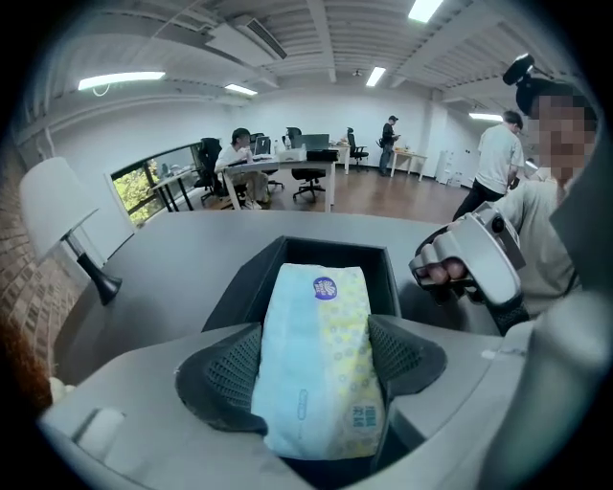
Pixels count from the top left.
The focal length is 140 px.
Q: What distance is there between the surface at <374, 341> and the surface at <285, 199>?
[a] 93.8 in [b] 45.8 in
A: [a] 93.8 in
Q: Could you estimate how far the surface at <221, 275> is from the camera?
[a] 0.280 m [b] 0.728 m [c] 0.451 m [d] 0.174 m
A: [a] 0.280 m
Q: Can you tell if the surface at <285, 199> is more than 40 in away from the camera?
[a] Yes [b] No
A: [a] Yes
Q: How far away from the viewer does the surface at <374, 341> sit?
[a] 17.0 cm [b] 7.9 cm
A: [b] 7.9 cm
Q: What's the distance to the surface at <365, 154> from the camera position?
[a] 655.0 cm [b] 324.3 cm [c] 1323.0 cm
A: [b] 324.3 cm
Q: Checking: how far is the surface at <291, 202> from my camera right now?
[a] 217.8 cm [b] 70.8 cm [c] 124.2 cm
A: [a] 217.8 cm
